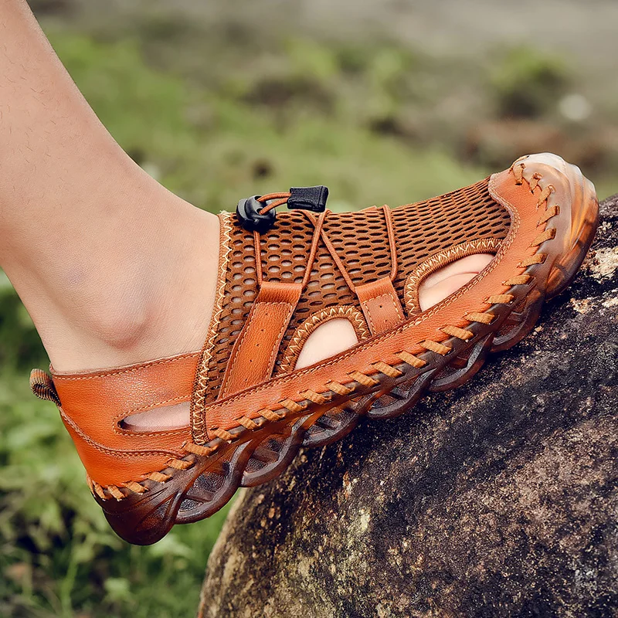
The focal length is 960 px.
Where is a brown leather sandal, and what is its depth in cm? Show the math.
Position in the image: (301, 301)
Edge pixels: (89, 467), (591, 185)
Size in the image = √((591 - 89)² + (467 - 185)²) = 576 px
Real size ≈ 28.5 cm
Depth = focal length · real size / size in the image = 960 · 28.5 / 576 = 47.5 cm
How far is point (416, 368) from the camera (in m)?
0.45
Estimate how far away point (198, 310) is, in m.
0.49
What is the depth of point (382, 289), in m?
0.48
